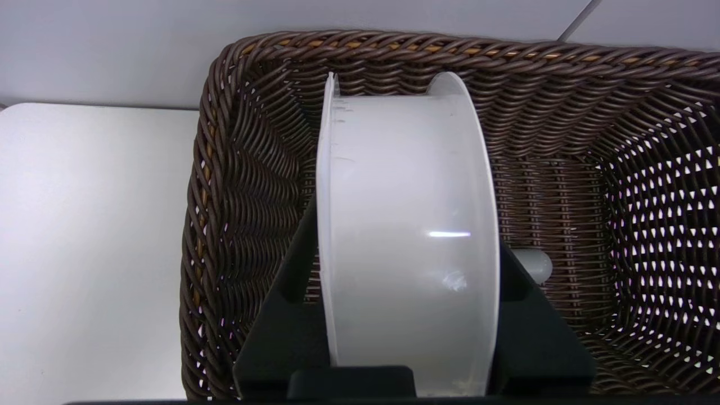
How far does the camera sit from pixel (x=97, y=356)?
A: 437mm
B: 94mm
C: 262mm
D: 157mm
C
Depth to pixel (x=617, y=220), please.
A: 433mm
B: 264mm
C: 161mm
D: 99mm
B
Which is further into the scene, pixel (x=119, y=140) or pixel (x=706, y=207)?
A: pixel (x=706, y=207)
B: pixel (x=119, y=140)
B
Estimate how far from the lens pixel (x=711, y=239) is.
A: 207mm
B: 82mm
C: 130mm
A
